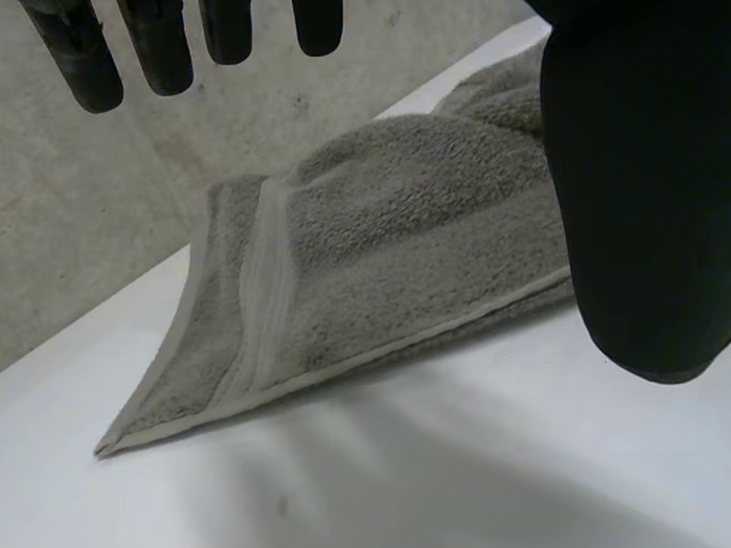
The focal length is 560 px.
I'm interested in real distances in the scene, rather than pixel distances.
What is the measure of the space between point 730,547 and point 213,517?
15.4cm

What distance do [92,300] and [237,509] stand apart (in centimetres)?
50.6

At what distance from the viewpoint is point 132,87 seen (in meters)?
0.625

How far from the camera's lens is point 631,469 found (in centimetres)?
15.1

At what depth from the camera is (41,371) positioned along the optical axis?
1.608 feet

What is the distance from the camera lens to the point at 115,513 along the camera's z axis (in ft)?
0.755

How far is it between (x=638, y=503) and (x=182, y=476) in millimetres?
170

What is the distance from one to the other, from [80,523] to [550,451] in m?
0.198

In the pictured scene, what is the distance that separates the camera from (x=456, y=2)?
87.5cm

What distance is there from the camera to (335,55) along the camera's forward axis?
76.5cm

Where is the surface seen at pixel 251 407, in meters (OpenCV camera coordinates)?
(-0.051, 0.059, 0.247)

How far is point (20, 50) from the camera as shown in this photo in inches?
22.02

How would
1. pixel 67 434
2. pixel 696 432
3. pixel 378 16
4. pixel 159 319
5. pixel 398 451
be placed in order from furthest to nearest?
pixel 378 16 > pixel 159 319 > pixel 67 434 > pixel 398 451 > pixel 696 432

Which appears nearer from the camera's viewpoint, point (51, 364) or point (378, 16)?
point (51, 364)

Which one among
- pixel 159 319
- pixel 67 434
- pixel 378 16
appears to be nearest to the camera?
pixel 67 434

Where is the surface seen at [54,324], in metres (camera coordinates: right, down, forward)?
(-0.347, 0.057, 0.603)

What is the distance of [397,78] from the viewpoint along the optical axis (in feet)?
2.711

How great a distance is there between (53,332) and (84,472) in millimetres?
388

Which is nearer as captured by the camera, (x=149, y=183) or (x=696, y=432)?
(x=696, y=432)

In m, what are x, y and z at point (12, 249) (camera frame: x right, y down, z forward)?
(-0.380, -0.026, 0.574)

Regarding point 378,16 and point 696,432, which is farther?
point 378,16

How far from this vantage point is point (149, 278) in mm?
613

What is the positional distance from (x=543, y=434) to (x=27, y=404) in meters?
0.411
